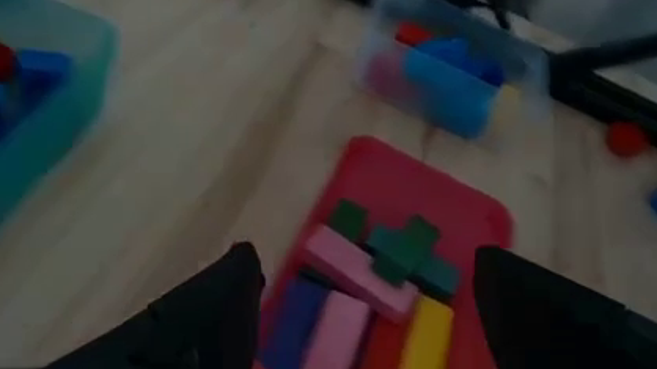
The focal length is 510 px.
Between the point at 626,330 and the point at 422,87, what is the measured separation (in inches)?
16.85

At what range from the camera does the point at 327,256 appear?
1.055 ft

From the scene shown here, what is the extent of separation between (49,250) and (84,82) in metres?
0.107

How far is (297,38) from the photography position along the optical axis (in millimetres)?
527

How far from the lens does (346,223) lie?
1.177 feet

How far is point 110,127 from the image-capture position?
374 mm

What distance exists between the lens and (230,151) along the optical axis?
396mm

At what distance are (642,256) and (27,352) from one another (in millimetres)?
496

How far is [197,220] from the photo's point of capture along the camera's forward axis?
1.132 ft

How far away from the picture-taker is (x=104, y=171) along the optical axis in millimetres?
347

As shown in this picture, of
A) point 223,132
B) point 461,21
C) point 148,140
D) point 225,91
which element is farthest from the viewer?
point 461,21

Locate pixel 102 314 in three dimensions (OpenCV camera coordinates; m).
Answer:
(-0.127, 0.073, 0.285)

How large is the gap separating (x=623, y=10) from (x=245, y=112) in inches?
145.15

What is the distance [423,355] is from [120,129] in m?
0.265

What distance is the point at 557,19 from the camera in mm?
2951

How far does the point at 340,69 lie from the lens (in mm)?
516

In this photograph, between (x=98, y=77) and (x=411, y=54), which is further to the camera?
(x=411, y=54)

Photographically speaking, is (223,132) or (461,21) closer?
(223,132)

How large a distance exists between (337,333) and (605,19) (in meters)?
3.519

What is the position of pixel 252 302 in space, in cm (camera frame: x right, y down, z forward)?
(-1.4, 2.2, 9.3)

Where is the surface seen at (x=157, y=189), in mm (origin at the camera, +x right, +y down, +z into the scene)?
(-118, 3, 353)

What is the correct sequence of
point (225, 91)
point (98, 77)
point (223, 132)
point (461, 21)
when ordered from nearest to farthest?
1. point (98, 77)
2. point (223, 132)
3. point (225, 91)
4. point (461, 21)

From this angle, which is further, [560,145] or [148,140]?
[560,145]
